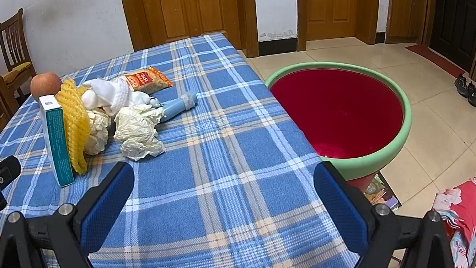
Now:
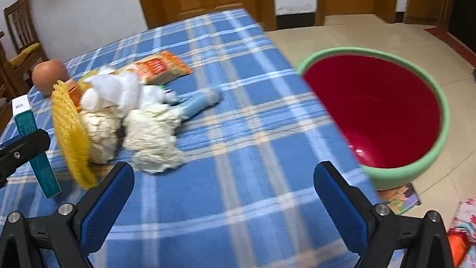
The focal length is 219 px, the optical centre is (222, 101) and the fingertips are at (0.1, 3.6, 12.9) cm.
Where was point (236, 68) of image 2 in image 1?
[212, 81]
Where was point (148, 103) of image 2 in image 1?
[135, 103]
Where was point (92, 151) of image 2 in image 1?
[88, 141]
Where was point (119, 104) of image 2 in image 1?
[112, 104]
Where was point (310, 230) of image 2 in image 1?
[266, 200]
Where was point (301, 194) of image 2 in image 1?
[259, 172]
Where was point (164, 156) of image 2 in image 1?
[146, 144]
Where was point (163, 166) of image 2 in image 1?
[145, 152]
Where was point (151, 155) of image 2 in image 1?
[136, 142]
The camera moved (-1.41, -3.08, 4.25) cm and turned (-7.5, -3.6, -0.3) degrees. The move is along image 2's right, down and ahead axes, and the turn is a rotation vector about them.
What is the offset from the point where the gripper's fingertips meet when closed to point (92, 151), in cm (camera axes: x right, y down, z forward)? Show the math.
Match in image 1: (88, 141)
Lens distortion: large, but it mostly cancels out here
Without the rotation = (88, 141) rotated by (7.5, 3.6, 0.3) degrees = (108, 110)
Parallax in y = 110 - 151 = -41 px
Pixels from centre = 110 - 101 = 9 px
Depth = (focal length * move down - pixels from centre * move ahead) / parallax = (219 * (-3.08) - 9 * 4.25) / (-41) = (-674.52 - 38.25) / (-41) = -712.77 / (-41) = 17.4 cm
Right of the camera ~ -12.1 cm
Down from the camera ~ 4.6 cm
Offset = (right, down, depth) - fingertips = (-12.1, 4.6, 17.4) - (0.1, 3.6, 12.9) = (-12.2, 1.0, 4.5) cm
Between the fingers? no
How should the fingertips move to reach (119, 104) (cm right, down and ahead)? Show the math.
Match in image 1: (112, 104)
Lens distortion: large, but it mostly cancels out here
Without the rotation = (112, 104) rotated by (7.5, 3.6, 0.3) degrees = (128, 75)
Parallax in y = 75 - 104 = -29 px
Pixels from centre = 75 - 101 = -26 px
Depth = (focal length * move down - pixels from centre * move ahead) / parallax = (219 * (-3.08) - (-26) * 4.25) / (-29) = (-674.52 - (-110.5)) / (-29) = -564.02 / (-29) = 19.4 cm
Right of the camera ~ -9.8 cm
Down from the camera ~ 0.3 cm
Offset = (right, down, depth) - fingertips = (-9.8, 0.3, 19.4) - (0.1, 3.6, 12.9) = (-9.9, -3.3, 6.5) cm
Between the fingers? no
